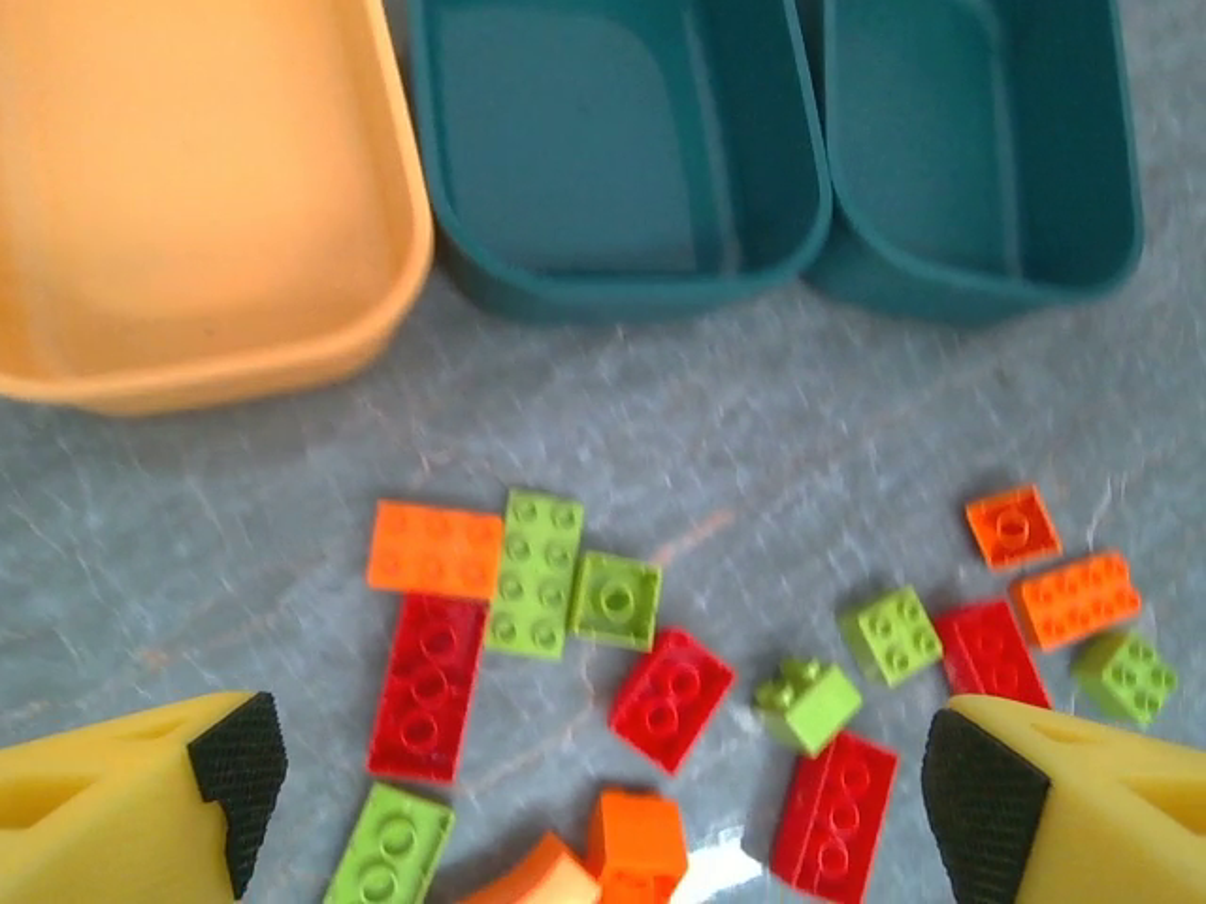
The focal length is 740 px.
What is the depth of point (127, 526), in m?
0.28
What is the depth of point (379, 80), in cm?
27.4
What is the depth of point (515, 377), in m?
0.32
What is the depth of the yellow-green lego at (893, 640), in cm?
30.0
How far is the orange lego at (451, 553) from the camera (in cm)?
27.8
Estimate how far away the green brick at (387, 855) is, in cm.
26.9
